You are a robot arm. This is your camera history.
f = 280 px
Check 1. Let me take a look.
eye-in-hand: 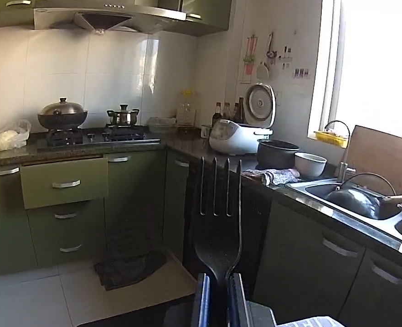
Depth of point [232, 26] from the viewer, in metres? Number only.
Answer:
1.90
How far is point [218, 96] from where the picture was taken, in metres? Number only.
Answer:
2.04
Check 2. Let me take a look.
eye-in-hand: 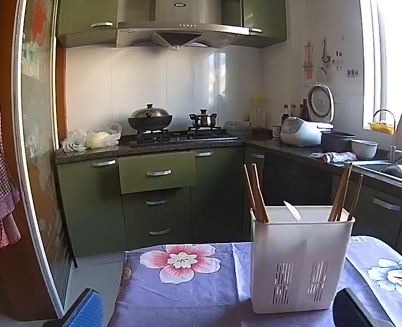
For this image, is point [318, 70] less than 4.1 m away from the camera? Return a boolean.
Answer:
true
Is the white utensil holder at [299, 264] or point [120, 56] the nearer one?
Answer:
white utensil holder at [299, 264]
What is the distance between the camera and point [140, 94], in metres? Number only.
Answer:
2.23
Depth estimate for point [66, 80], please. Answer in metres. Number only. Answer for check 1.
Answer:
1.78
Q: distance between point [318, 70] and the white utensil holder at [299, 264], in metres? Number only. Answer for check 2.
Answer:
1.92
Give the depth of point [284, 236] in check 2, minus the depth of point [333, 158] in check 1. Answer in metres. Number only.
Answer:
-1.02
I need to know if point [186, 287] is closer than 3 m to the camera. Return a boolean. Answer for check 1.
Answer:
true
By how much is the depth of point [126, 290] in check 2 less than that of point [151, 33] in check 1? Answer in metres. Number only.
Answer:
1.58
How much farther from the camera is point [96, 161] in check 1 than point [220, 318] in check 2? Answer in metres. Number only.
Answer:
1.03
